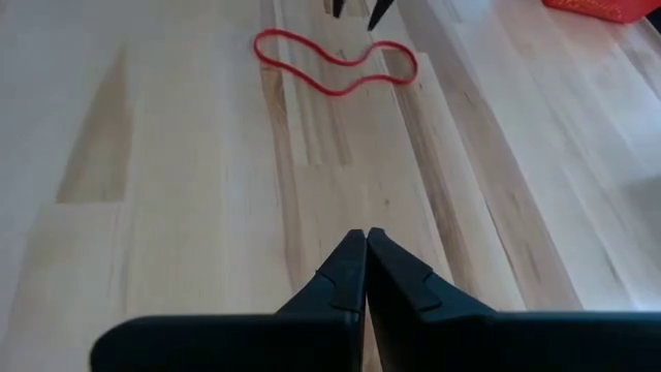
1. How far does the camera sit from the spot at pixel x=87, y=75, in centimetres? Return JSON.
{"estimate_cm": 20.7}
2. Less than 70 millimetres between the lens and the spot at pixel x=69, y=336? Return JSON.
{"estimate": false}
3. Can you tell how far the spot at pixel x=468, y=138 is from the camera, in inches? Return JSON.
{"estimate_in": 10.2}
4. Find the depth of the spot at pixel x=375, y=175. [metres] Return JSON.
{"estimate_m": 0.224}
